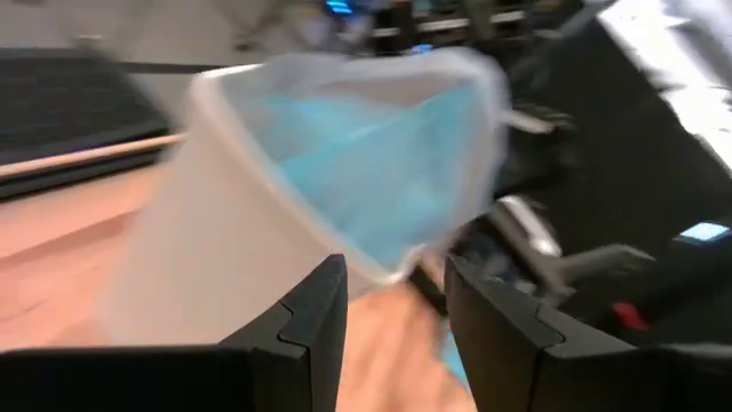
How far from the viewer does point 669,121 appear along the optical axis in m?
2.048

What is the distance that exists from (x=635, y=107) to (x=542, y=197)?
0.701 m

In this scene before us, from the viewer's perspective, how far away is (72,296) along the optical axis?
355mm

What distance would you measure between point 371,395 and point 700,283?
588 millimetres

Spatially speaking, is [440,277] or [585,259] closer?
[440,277]

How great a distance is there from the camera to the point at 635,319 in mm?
675

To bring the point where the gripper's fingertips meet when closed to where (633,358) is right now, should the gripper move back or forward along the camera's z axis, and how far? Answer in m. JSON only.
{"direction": "back", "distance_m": 0.067}

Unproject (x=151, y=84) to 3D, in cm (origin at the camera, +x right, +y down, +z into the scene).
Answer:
(-105.9, -61.1, 179.1)

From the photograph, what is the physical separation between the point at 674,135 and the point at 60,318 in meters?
2.683

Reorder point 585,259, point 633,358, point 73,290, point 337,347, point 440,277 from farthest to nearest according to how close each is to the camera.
point 585,259, point 440,277, point 73,290, point 337,347, point 633,358

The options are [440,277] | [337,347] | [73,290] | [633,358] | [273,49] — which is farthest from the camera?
[273,49]

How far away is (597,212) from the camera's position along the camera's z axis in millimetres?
2269

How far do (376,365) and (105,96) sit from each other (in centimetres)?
77.3

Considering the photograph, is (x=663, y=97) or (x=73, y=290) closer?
(x=73, y=290)

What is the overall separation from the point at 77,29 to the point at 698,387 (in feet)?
7.474

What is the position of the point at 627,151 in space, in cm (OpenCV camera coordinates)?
(150.7, -33.9, 214.6)

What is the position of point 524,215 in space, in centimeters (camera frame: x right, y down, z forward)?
(54.6, 2.1, 130.1)

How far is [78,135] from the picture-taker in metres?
0.681

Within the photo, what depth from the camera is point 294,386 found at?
0.052 m

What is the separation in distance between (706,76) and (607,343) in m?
4.939

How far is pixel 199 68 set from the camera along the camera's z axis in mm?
2116

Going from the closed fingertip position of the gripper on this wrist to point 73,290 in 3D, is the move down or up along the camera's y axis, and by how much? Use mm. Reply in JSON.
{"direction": "down", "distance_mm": 60}

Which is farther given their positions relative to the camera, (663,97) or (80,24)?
(663,97)

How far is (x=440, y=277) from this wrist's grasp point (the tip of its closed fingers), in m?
0.828

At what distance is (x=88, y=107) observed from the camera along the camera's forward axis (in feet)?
2.403

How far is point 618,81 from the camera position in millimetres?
2078

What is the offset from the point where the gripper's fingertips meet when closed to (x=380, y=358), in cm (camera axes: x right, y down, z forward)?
(0.8, 22.7, 50.1)
